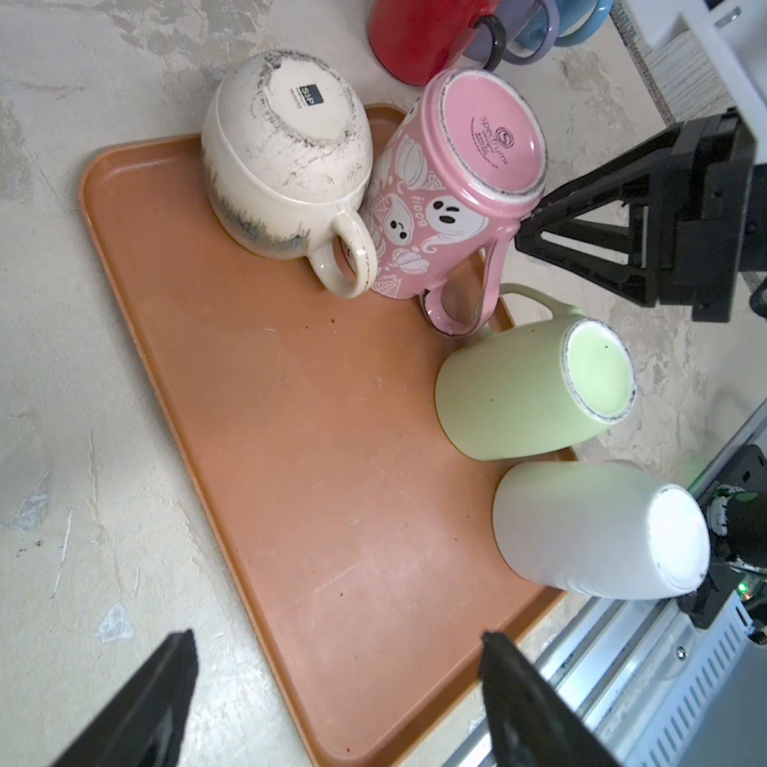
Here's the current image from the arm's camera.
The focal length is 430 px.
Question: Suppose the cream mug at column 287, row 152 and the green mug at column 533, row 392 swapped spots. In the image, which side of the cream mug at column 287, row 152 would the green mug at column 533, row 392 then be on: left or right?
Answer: left

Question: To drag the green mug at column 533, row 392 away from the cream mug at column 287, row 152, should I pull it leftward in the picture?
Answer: no

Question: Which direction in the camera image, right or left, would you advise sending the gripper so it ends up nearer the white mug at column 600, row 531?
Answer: right

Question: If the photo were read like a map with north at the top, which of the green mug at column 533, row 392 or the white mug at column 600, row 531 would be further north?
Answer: the green mug

